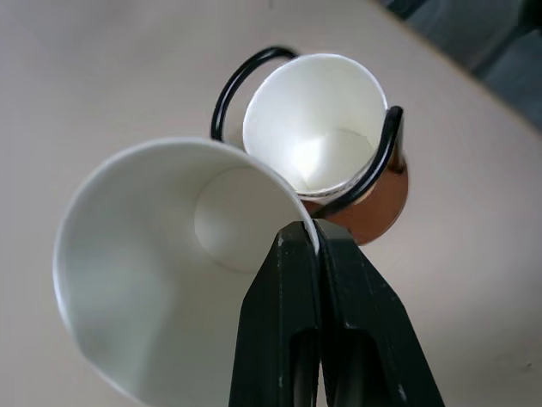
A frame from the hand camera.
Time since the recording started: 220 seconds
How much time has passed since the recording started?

220 seconds

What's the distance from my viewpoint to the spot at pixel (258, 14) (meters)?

The photo places the spot at pixel (258, 14) at a depth of 0.323 m.

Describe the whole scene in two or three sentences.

A black gripper reaches in from the bottom of the view and pinches the rim of a white cup above a pale tabletop. Beyond it, a second white cup sits in a holder with curved black arms and a brown base. A dark area is visible past the table edge in the top right corner.

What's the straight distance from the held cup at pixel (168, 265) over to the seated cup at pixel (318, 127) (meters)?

As the crow flies, the held cup at pixel (168, 265) to the seated cup at pixel (318, 127) is 0.160 m.

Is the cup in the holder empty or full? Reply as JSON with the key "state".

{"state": "empty"}

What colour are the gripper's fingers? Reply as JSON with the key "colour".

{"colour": "black"}

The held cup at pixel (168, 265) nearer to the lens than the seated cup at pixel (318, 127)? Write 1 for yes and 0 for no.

1

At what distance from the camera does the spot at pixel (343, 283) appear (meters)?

The camera depth at the spot at pixel (343, 283) is 0.066 m.

